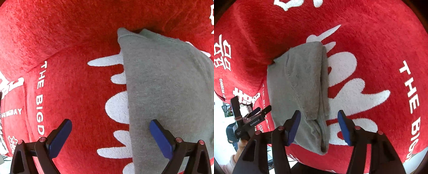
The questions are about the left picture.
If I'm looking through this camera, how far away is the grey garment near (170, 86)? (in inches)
Looks like 4.7 in.

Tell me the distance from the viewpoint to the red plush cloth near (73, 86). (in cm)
Roughly 19.0 cm.

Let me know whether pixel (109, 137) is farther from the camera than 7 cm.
yes

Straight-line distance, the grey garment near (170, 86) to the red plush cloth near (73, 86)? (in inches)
That's roughly 7.2 in.

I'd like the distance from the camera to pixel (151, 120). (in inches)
Approximately 4.1 in.

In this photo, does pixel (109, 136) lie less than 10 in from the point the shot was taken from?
yes

